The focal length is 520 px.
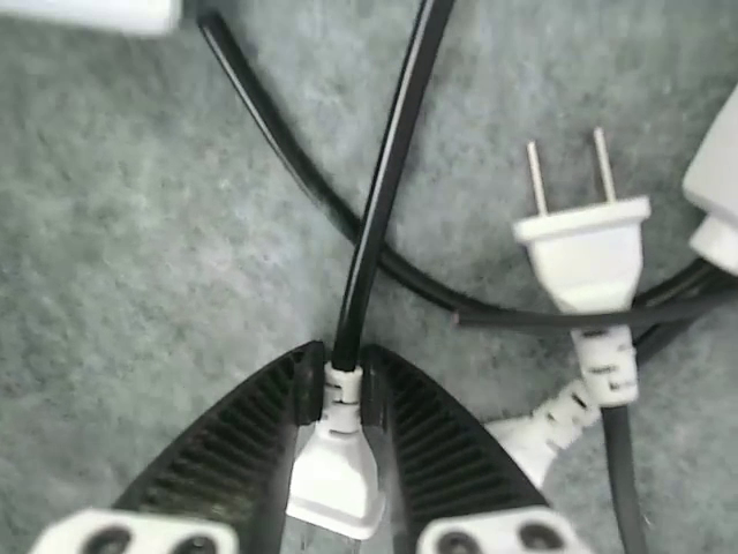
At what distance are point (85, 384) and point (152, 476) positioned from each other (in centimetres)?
5.4

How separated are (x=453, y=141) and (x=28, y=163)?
8.6cm

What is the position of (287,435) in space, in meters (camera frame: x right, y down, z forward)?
(-0.017, 0.029, 0.096)

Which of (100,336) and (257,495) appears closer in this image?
(257,495)

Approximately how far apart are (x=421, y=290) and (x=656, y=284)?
51 mm

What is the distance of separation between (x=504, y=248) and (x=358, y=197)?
33 millimetres

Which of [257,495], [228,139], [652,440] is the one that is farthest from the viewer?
[652,440]

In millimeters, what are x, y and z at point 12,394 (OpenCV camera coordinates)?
(-89, 28, 126)

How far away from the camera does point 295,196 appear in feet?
0.353

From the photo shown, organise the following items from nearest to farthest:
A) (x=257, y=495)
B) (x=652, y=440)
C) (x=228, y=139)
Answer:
1. (x=257, y=495)
2. (x=228, y=139)
3. (x=652, y=440)

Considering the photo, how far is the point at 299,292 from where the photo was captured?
0.115m

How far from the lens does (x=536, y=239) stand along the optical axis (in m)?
0.097

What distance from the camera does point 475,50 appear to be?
0.319 feet

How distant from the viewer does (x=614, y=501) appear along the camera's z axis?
0.112 metres

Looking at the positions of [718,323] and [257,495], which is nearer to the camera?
[257,495]

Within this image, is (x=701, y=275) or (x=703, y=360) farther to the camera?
(x=703, y=360)

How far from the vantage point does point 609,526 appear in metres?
0.139

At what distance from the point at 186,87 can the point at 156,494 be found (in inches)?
2.87

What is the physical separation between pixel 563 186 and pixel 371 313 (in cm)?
4.8

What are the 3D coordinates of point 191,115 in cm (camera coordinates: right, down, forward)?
(-3.7, -3.2, 10.2)

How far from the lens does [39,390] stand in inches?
4.93

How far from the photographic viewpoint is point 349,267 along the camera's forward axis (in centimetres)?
11.3

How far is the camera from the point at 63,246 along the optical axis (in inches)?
4.40
